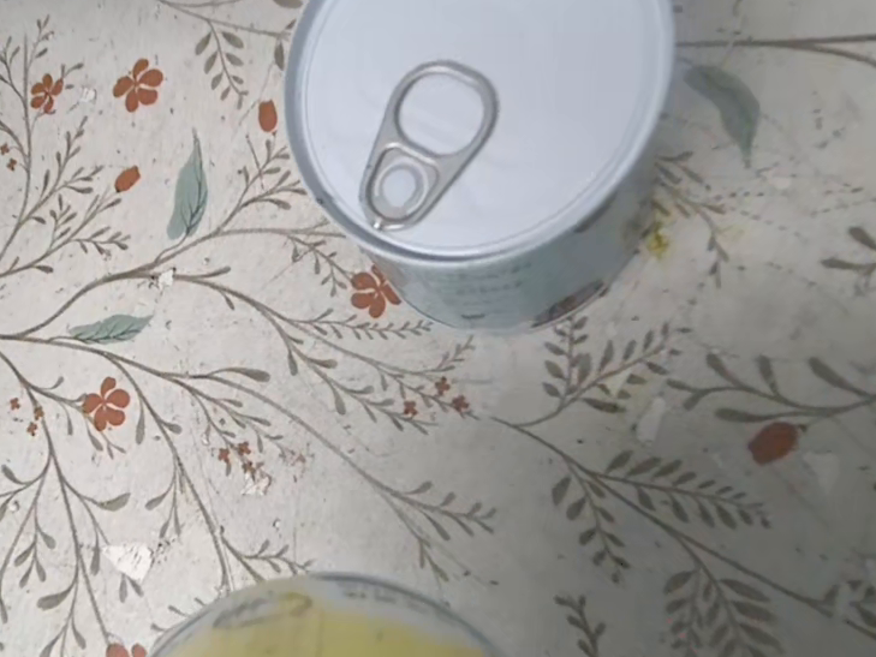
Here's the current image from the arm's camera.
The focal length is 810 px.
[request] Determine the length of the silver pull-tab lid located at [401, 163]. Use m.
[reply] 0.034 m.
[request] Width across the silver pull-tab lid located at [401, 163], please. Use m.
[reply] 0.018 m.
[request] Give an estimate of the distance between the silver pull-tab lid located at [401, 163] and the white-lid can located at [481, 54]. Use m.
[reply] 0.025 m.
